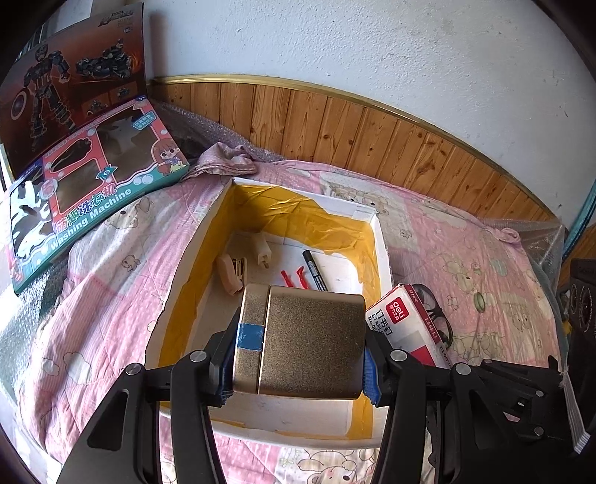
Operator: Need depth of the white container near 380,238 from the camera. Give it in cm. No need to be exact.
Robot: The depth is 29 centimetres.
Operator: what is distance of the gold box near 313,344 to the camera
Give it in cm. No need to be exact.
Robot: Somewhere near 8 centimetres.
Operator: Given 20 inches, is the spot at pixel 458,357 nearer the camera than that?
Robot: Yep
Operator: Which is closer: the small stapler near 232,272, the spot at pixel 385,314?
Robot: I'd say the spot at pixel 385,314.
